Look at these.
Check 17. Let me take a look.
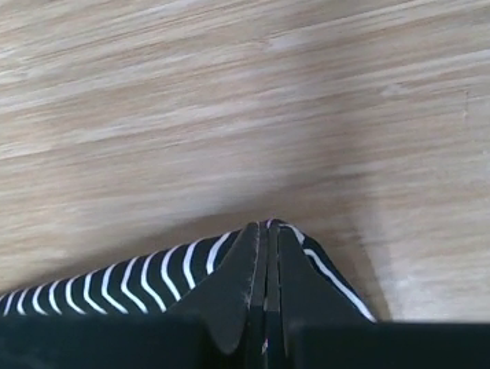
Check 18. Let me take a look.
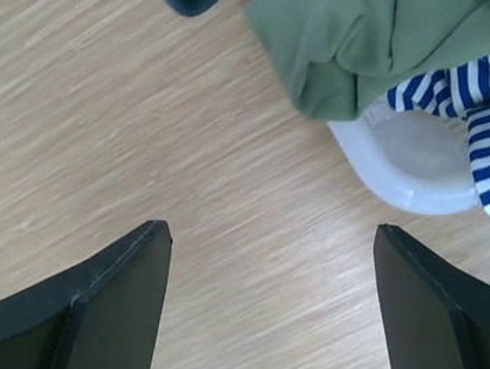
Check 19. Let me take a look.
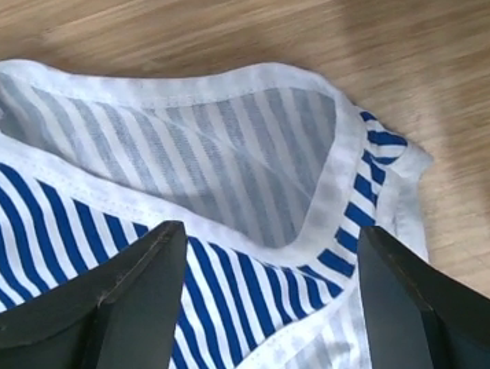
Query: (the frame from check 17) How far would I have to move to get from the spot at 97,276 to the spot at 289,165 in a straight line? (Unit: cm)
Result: 8.9
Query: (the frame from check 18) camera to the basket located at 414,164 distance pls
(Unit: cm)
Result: 22.8
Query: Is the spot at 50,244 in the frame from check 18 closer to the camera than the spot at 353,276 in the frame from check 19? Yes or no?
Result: No
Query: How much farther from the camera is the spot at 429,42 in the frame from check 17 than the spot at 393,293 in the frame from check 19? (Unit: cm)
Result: 5.1
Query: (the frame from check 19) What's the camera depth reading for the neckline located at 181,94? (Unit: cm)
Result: 20.4
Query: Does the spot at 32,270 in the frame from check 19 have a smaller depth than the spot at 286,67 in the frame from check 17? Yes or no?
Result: No
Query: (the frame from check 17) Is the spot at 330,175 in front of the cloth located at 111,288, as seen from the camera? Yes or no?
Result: Yes
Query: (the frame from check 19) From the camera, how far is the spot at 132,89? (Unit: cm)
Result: 20.5
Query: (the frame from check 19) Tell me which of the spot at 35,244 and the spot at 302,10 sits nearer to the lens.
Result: spot at 302,10
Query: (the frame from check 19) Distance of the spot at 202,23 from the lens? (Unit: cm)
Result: 19.7
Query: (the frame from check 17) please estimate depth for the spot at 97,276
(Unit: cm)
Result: 21.1
